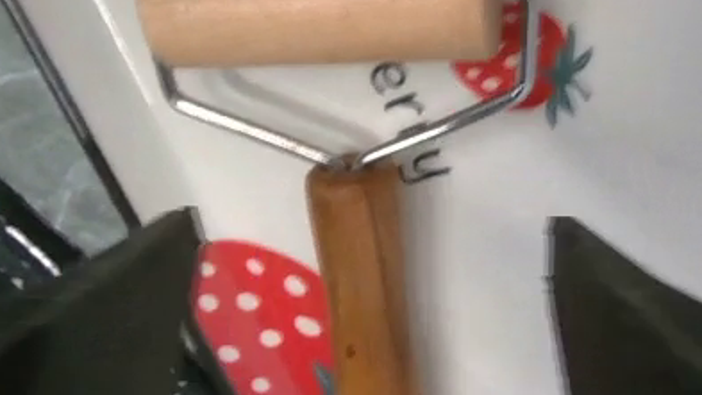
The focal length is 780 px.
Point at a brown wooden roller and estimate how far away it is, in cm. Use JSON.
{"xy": [354, 195], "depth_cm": 22.6}
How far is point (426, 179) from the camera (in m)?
0.248
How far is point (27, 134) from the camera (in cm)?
28.3
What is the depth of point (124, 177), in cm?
27.3
